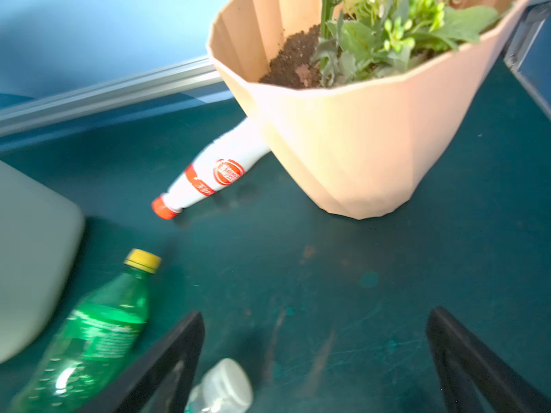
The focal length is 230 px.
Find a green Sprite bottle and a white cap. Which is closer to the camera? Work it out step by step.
Green Sprite bottle: at (85, 355), depth: about 20.8 cm
White cap: at (225, 382), depth: about 18.2 cm
Depths: 18.2 < 20.8
Closer: white cap
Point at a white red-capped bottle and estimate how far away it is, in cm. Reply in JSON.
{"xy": [228, 158], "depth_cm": 29.7}
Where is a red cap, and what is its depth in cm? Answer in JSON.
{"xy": [161, 208], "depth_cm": 31.1}
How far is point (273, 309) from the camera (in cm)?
23.7
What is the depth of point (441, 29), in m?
0.11
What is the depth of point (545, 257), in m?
0.21
